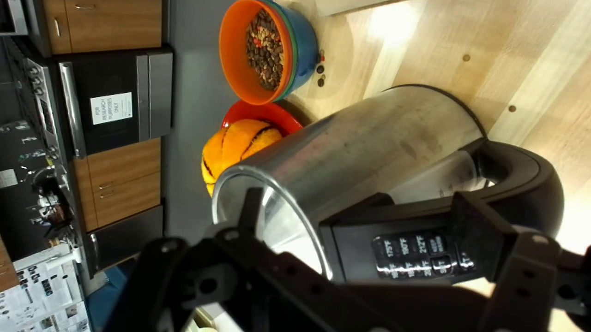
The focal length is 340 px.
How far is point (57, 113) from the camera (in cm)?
256.0
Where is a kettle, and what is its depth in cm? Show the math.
Location: (360, 178)
Edge pixels: (217, 182), (560, 184)
Size in the image = √((560 - 217)² + (184 - 182)²) = 343 px
Physical size ≈ 21.3 cm
Depth = focal length · physical size / size in the image = 340 · 21.3 / 343 = 21.1 cm
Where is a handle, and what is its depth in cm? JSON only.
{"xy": [68, 84], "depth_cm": 249.2}
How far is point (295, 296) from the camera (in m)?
0.083
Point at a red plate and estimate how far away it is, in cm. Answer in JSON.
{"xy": [269, 113], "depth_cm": 48.3}
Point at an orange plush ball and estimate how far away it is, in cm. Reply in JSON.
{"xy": [249, 135], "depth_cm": 45.6}
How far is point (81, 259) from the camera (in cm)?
375.7
